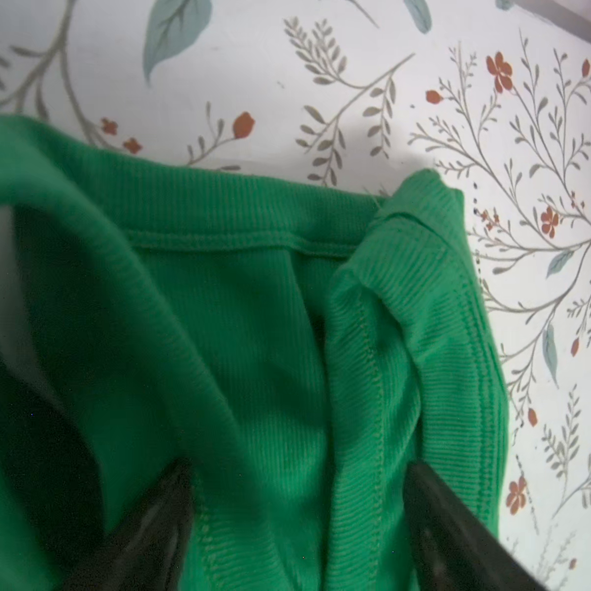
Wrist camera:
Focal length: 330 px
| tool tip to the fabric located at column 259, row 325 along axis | 2.8 cm. |
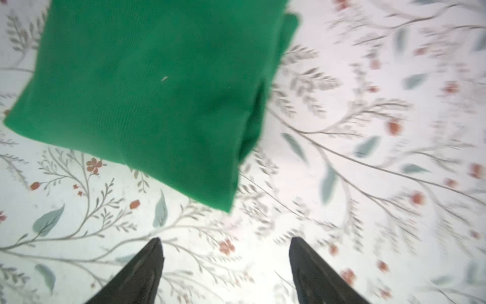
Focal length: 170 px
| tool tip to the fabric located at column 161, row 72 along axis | 6.4 cm. |
